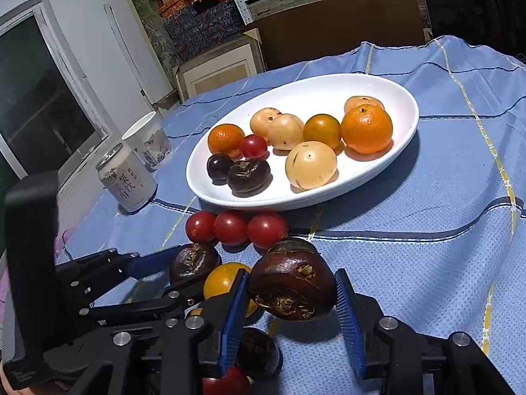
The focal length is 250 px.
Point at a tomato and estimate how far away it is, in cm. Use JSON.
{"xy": [267, 227], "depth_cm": 17.6}
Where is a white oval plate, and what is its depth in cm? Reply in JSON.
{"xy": [310, 96], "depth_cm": 32.9}
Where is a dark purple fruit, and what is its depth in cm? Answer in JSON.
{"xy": [219, 163], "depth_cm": 24.4}
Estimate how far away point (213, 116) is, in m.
0.462
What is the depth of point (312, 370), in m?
0.122
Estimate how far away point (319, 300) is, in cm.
10.3
